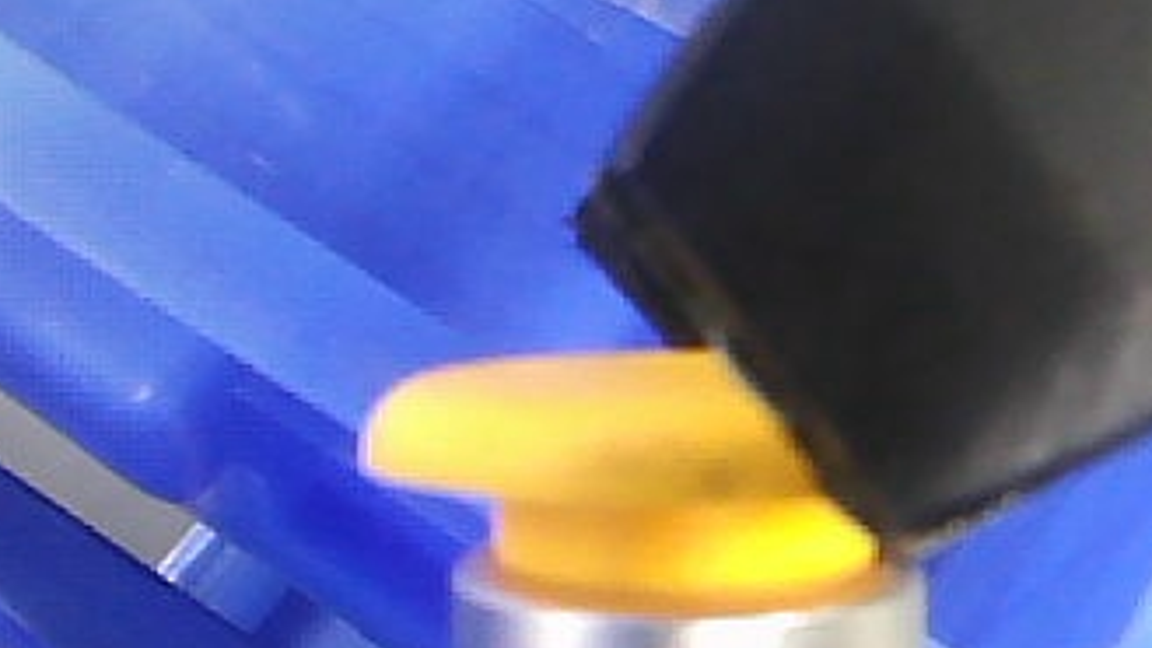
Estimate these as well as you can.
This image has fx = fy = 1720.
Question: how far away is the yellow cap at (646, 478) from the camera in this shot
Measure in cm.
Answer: In camera coordinates, the yellow cap at (646, 478) has a depth of 9.8 centimeters.

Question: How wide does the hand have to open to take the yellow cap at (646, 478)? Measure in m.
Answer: To fit around the yellow cap at (646, 478), the fingers should spread 0.015 meters.

